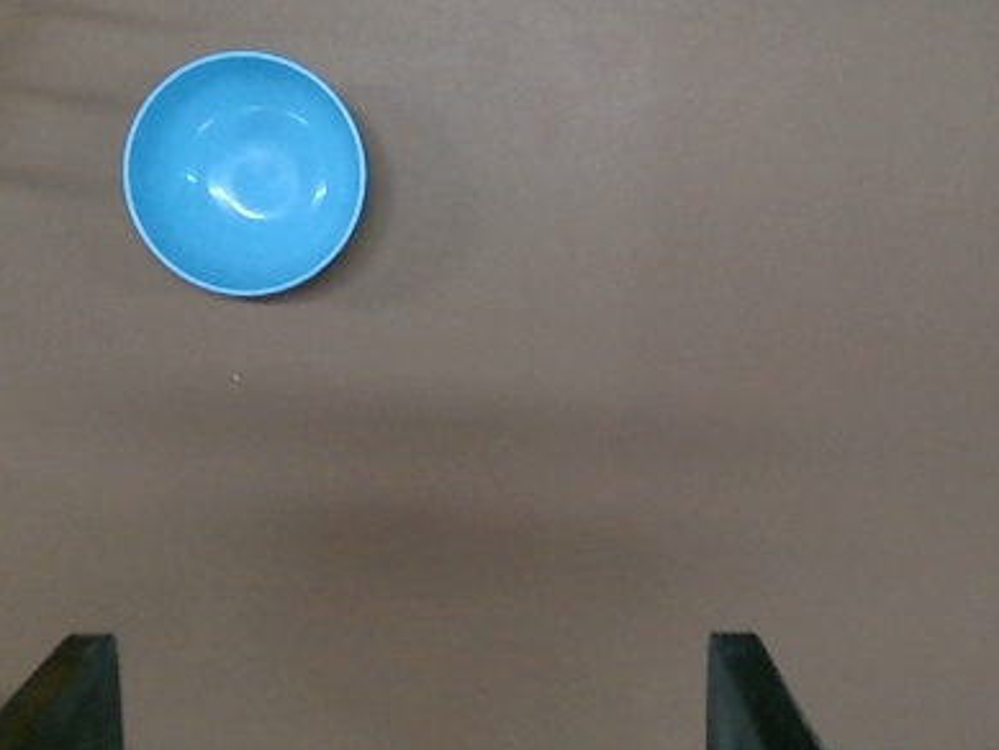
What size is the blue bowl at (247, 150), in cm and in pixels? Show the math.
True size ≈ 13.6 cm
Edges: (245, 52), (245, 294)
Size in the image = 294 - 52 = 242 px
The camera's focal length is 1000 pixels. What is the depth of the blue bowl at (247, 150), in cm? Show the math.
Depth = focal length × true size / size in the image = 1000 × 13.6 / 242 = 56.2 cm
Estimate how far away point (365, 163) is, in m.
0.599
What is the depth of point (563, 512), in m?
0.613
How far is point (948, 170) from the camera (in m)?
0.597
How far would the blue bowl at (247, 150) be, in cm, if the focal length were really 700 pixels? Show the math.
Depth = focal length × true size / size in the image = 700 × 13.6 / 242 = 39.3 cm
